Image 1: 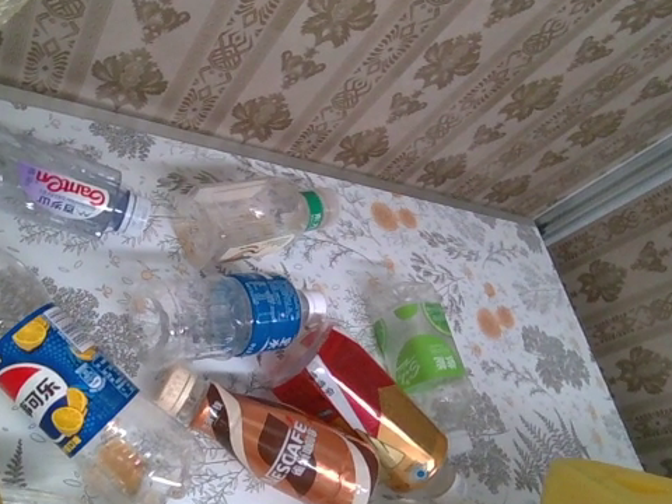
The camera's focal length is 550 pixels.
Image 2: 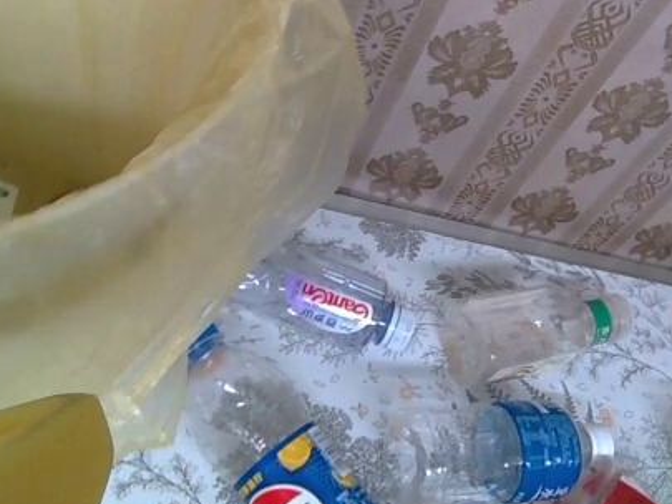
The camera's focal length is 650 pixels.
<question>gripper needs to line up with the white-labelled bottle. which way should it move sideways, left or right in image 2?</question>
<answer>right</answer>
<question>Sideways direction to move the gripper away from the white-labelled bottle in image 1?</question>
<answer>right</answer>
